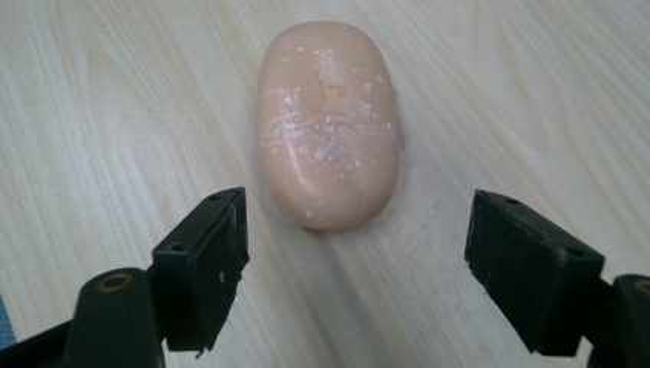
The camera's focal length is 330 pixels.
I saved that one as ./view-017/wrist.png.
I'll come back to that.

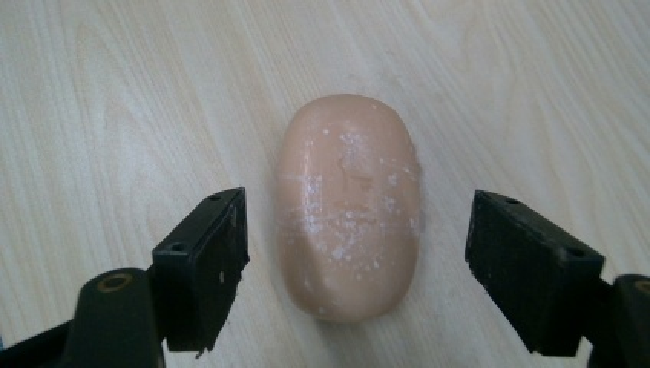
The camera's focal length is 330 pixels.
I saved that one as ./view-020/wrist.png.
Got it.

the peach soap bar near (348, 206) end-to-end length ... 90 millimetres
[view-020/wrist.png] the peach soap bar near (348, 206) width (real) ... 56 millimetres
